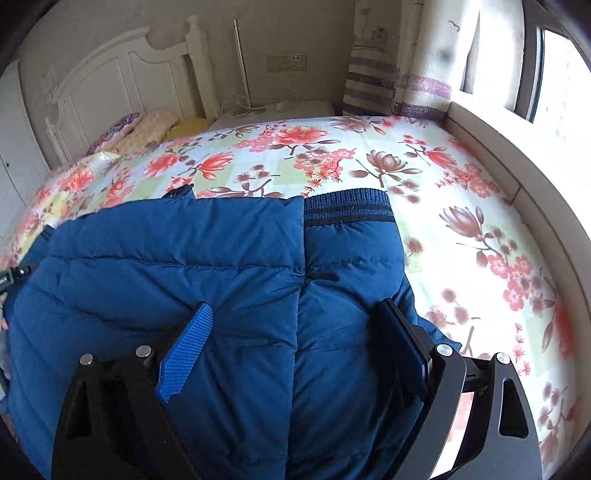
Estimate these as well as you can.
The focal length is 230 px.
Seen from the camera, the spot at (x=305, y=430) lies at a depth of 3 inches.
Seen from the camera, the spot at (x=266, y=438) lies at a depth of 3 inches.
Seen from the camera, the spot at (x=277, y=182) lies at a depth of 9 inches.
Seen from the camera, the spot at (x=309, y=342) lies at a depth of 4 inches.
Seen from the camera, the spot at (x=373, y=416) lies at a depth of 3 inches.
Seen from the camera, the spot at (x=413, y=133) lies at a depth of 12 inches.
